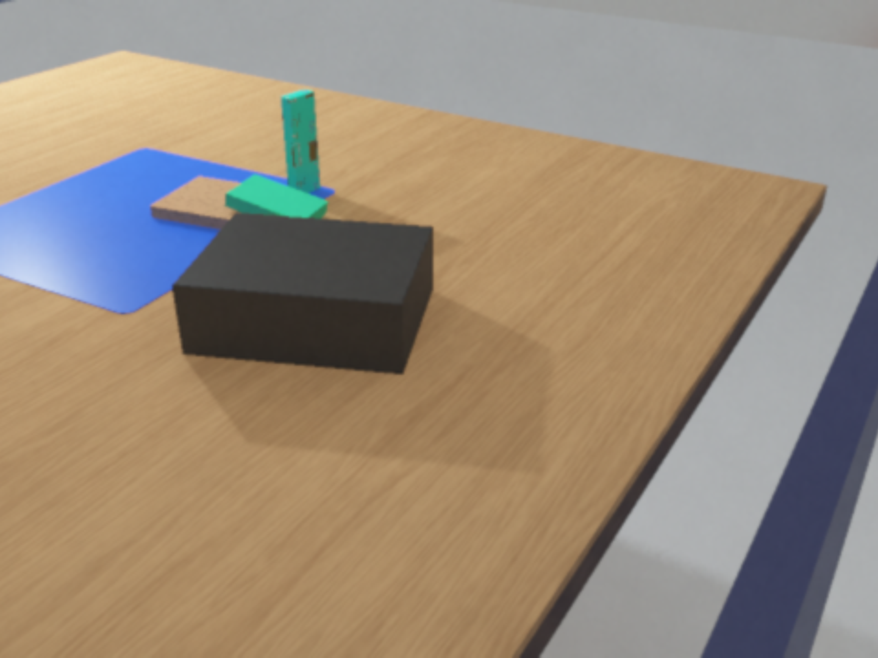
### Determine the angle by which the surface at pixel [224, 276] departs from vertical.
90 deg.

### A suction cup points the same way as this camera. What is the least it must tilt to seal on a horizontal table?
60 deg.

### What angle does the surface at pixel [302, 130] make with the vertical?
0 deg.

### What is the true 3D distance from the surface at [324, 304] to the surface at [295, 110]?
0.297 metres.

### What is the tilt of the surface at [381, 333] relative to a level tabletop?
90 deg.

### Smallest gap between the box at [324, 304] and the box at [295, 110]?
0.155 metres.

